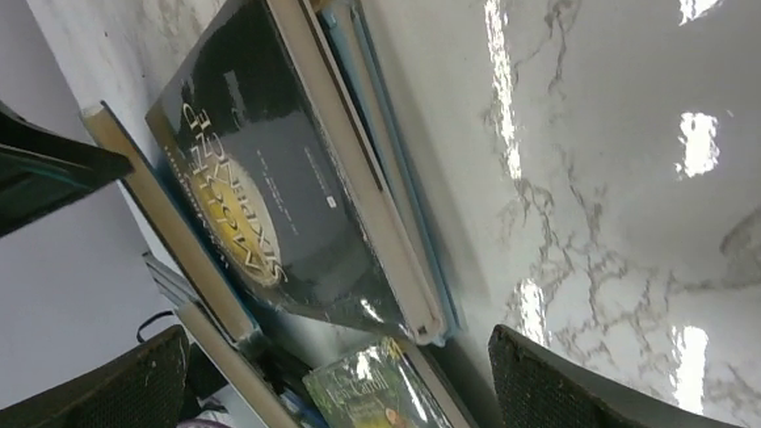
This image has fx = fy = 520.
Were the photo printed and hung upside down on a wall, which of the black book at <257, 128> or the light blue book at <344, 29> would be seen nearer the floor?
The light blue book
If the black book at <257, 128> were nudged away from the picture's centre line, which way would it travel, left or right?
Left
